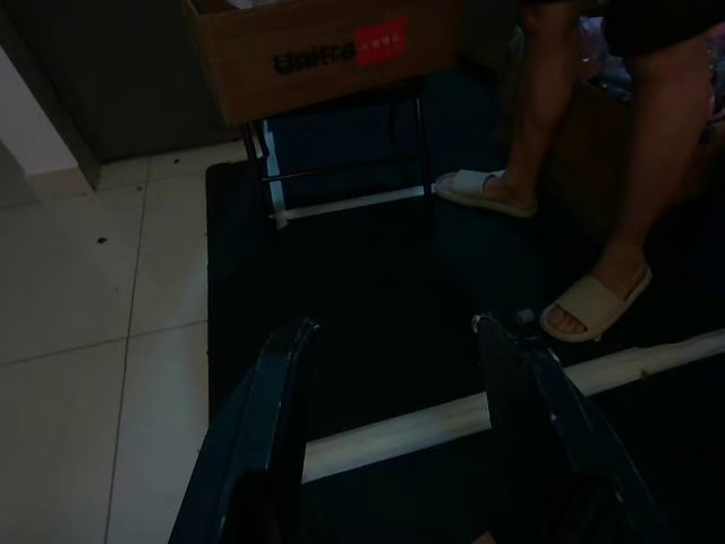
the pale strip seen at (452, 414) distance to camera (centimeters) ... 83.6
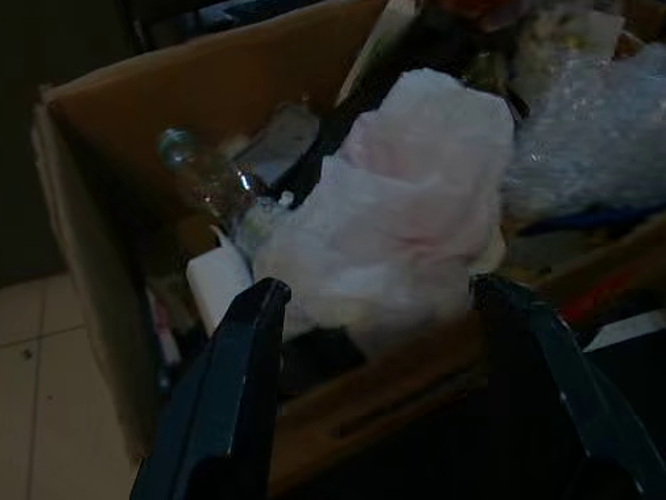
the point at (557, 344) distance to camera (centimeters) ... 7.9
